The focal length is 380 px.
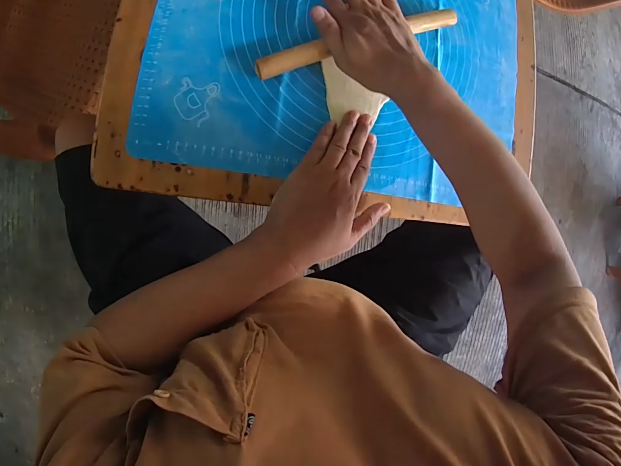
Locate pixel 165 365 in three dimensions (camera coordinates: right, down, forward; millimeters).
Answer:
(-133, 125, 316)

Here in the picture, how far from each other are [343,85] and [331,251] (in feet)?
0.603

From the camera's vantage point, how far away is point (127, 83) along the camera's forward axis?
33.8cm

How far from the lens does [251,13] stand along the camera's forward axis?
14.14 inches

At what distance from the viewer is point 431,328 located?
519mm

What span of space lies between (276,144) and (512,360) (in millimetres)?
320

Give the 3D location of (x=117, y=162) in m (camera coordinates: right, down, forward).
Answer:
(-0.204, -0.072, 0.353)

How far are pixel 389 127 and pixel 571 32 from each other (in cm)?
155.1

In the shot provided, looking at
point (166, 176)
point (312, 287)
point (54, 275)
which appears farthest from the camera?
point (54, 275)

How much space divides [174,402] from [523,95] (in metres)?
0.585

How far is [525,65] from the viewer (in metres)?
0.469

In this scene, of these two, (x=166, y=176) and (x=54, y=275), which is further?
(x=54, y=275)

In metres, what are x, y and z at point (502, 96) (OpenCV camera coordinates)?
(0.278, -0.192, 0.462)

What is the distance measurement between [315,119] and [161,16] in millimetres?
210

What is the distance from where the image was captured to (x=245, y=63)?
0.368m

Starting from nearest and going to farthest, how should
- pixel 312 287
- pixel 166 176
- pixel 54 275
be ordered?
1. pixel 166 176
2. pixel 312 287
3. pixel 54 275

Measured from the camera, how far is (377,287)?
22.57 inches

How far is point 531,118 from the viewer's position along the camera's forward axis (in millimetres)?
486

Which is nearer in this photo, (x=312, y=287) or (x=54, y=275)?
(x=312, y=287)

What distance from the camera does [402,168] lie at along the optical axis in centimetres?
43.7

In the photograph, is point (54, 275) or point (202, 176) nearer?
point (202, 176)

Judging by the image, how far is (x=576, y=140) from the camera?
1.274 meters

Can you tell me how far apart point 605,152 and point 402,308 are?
1.572m
